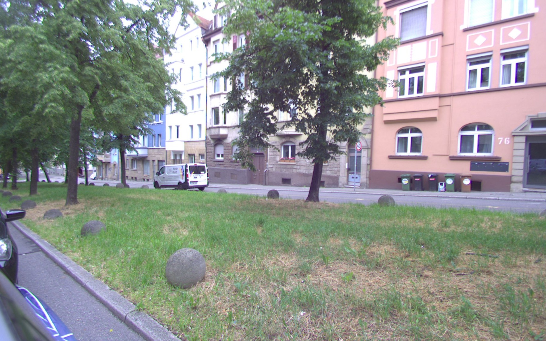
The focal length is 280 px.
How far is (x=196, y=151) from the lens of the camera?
31326mm

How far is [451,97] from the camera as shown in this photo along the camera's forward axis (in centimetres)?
1507

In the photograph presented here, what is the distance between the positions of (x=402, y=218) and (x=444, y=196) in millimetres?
8716

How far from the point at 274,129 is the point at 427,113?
11.4 metres

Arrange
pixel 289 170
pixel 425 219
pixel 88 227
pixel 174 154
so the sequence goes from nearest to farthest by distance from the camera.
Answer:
pixel 425 219 < pixel 88 227 < pixel 289 170 < pixel 174 154

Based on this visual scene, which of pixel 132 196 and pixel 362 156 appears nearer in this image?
pixel 132 196

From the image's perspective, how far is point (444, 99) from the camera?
50.1ft

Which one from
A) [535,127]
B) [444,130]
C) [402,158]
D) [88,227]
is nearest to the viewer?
[88,227]

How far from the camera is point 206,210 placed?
25.5ft

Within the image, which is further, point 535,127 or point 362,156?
point 362,156

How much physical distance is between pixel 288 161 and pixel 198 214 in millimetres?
15493

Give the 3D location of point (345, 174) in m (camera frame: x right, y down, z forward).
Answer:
(5.23, 0.35, 19.27)

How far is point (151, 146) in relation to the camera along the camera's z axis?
38577mm

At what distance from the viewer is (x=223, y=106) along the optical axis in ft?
25.1

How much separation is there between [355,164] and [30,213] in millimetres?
16899

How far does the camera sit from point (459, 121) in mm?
14817

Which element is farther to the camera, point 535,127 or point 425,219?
point 535,127

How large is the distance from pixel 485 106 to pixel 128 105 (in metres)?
16.1

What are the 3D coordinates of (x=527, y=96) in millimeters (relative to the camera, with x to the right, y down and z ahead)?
(11900, -3278, 13057)

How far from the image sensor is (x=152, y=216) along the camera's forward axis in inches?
302

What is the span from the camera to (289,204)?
28.7 feet

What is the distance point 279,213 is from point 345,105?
133 inches

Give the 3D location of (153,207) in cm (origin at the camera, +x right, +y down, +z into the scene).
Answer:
(-361, 116, 889)
